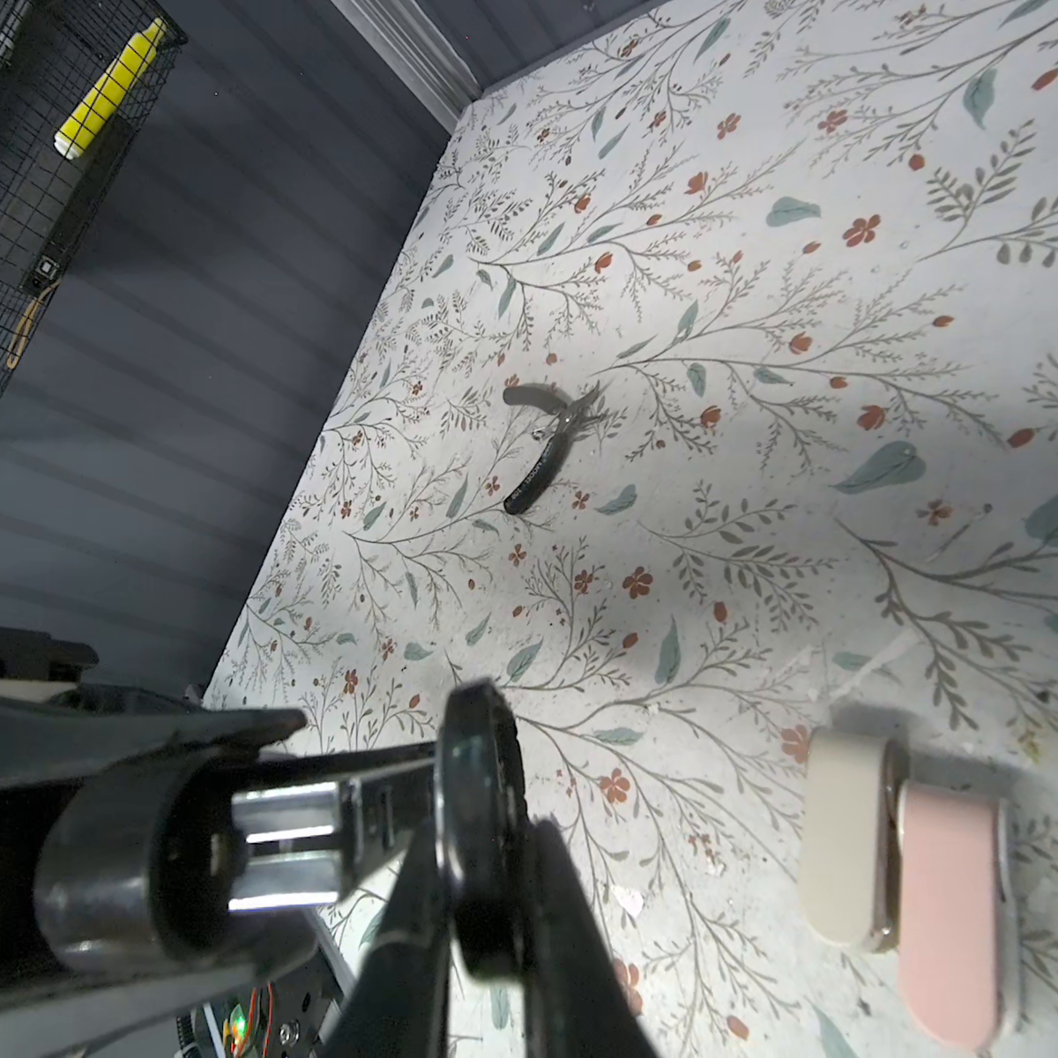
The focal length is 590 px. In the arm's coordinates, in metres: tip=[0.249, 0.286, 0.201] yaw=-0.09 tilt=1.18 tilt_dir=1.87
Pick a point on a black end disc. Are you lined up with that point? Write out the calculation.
Black end disc: at (480, 804)
Spot straight below the gripper: (485, 853)
Gap right in the image ≈ 0.020 m
Gap up in the image ≈ 0.003 m
Image right, in the arm's axes = (cos(yaw), sin(yaw)) = (cos(-0.09), sin(-0.09)) = (0.996, -0.090)
Image up, in the arm's axes = (-sin(yaw), cos(yaw)) = (0.090, 0.996)
Move = gap right · image right + gap up · image up = 0.020 · (0.996, -0.090) + 0.003 · (0.090, 0.996) = (0.020, 0.001) m
Goal = tip + move = (0.249, 0.286) + (0.020, 0.001) = (0.269, 0.287) m
Distance to move = √(0.020² + 0.001²) = 0.02002 m
Lined up (within 0.02 m)? 0.02002 ≥ 0.02, so no
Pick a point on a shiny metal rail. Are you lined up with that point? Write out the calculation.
Shiny metal rail: at (291, 835)
Spot straight below the gripper: (485, 853)
Gap right in the image ≈ -0.008 m
Gap up in the image ≈ 0.000 m
Image right, in the arm's axes = (cos(yaw), sin(yaw)) = (cos(-0.09), sin(-0.09)) = (0.996, -0.090)
Image up, in the arm's axes = (-sin(yaw), cos(yaw)) = (0.090, 0.996)
Move = gap right · image right + gap up · image up = -0.008 · (0.996, -0.090) + 0.000 · (0.090, 0.996) = (-0.008, 0.001) m
Goal = tip + move = (0.249, 0.286) + (-0.008, 0.001) = (0.241, 0.287) m
Distance to move = √((-0.008)² + 0.001²) = 0.008 m
Lined up (within 0.02 m)? 0.008 < 0.02, so yes
